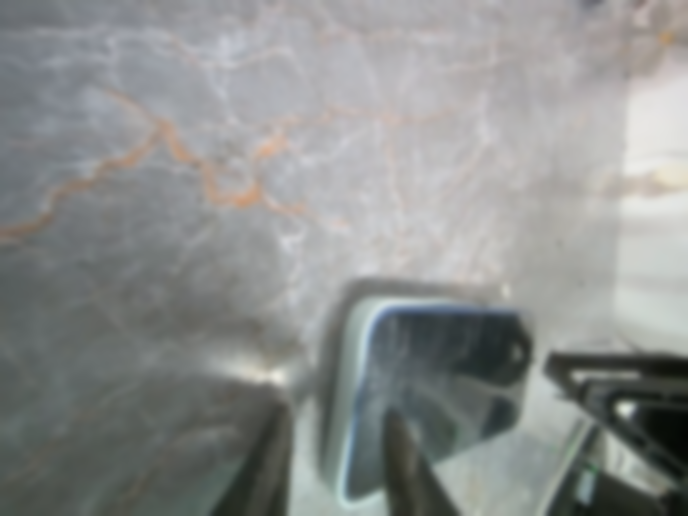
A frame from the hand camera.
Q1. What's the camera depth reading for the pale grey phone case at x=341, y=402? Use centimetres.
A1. about 10.8 cm

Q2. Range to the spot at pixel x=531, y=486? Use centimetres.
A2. about 27.6 cm

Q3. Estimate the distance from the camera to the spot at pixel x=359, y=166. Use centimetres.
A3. about 11.2 cm

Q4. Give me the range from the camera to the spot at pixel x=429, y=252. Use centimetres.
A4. about 14.6 cm

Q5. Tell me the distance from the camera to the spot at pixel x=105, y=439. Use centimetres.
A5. about 6.7 cm

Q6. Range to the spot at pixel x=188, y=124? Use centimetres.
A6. about 7.3 cm

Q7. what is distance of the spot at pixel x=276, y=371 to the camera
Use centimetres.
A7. about 9.5 cm

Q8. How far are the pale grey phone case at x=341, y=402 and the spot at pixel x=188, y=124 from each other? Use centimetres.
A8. about 9.8 cm

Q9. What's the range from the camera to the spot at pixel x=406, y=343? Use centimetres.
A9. about 11.7 cm

